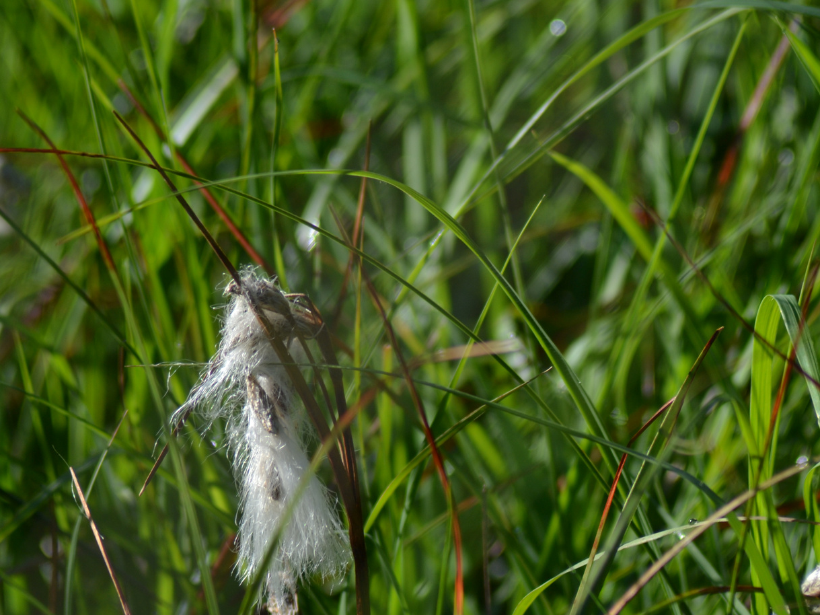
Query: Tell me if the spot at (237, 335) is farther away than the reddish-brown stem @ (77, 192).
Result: No
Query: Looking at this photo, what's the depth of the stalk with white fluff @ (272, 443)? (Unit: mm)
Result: 127
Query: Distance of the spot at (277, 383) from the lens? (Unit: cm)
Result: 12.5
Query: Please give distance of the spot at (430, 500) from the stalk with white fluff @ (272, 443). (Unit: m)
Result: 0.081
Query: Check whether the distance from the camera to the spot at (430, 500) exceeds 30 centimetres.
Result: No
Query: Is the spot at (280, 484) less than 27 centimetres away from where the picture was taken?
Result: Yes
